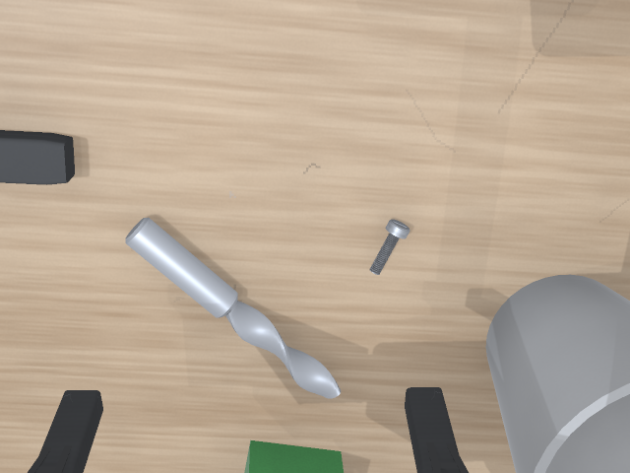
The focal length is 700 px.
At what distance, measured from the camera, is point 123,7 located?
0.670 feet

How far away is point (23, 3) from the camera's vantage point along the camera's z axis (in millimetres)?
202

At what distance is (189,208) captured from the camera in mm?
228

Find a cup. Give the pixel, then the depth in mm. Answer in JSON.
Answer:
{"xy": [591, 365], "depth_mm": 185}

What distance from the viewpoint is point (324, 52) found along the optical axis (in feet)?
0.696

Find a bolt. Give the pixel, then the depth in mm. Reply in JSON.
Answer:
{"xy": [389, 243], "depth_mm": 231}

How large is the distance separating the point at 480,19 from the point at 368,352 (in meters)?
0.118

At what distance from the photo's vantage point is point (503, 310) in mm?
244

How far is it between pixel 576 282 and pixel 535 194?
0.033 metres

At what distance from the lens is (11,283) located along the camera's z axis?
23.5 cm

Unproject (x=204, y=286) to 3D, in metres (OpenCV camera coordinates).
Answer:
(-0.036, 0.016, 0.227)

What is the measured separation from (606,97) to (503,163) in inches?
1.46

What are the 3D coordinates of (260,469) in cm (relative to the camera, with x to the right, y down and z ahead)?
(-2.0, 8.3, 25.0)

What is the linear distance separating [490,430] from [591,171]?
104 mm

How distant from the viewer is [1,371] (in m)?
0.247

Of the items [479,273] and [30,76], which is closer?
[30,76]

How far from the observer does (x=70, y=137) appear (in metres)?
0.215
